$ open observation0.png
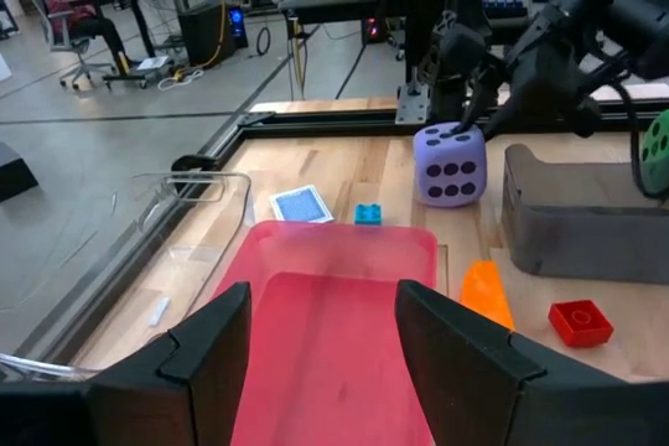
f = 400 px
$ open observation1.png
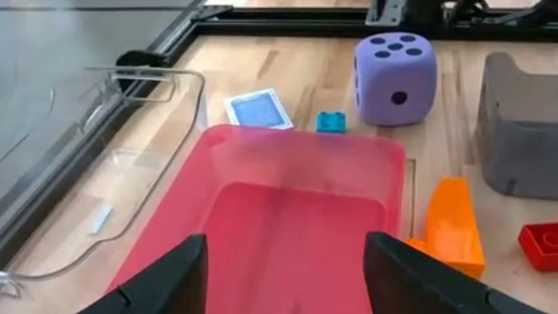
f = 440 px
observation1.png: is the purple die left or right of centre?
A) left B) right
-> B)
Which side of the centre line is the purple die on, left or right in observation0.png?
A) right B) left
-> A)
